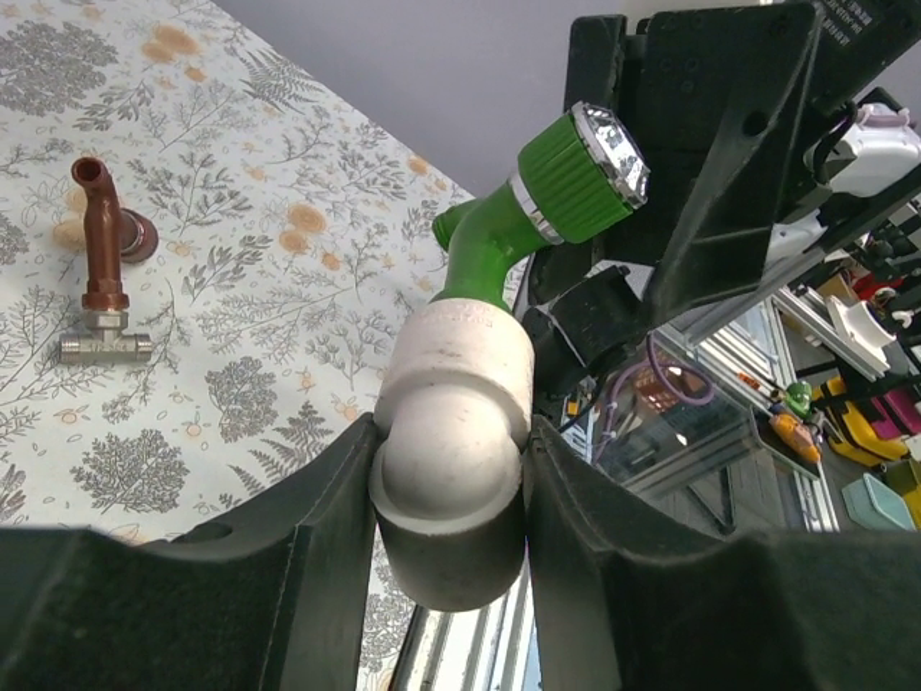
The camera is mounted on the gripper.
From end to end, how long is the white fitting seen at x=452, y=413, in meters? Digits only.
0.072
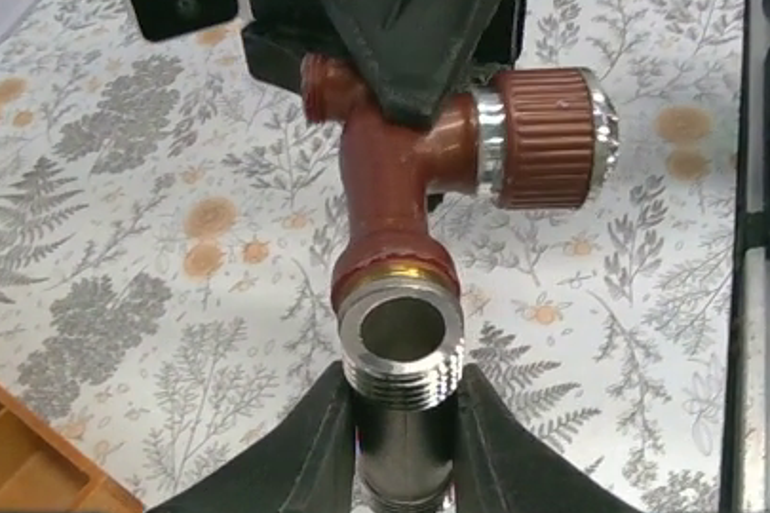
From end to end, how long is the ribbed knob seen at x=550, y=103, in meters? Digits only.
0.035
